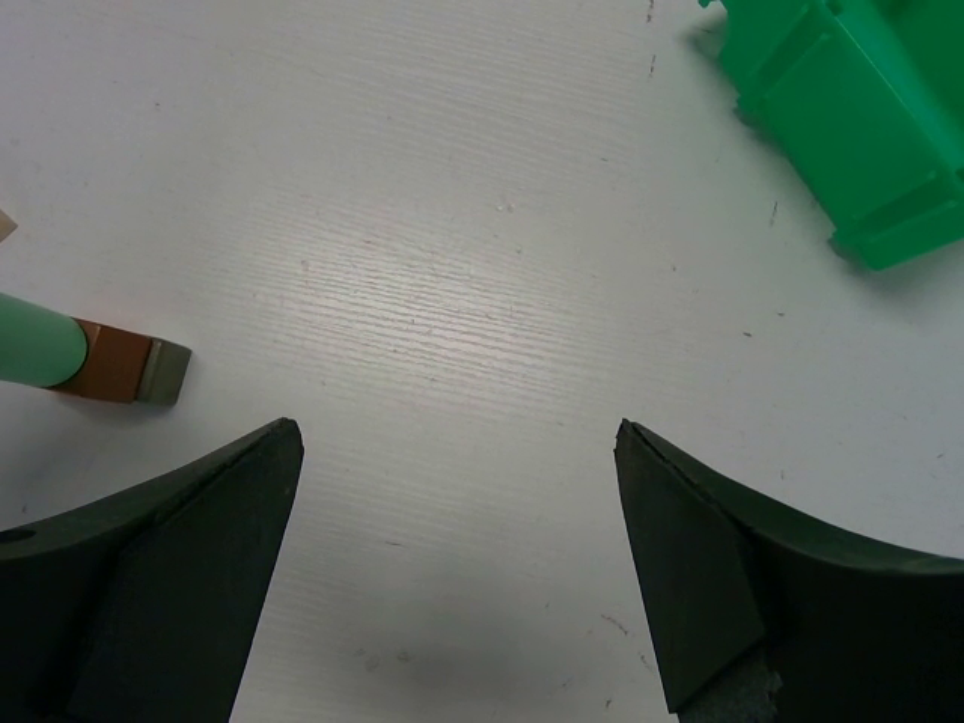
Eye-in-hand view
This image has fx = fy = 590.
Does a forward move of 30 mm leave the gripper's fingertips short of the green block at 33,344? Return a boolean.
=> true
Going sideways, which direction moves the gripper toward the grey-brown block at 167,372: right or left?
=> left
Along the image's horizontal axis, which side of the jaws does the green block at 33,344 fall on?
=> left
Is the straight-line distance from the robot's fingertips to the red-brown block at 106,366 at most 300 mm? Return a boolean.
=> true
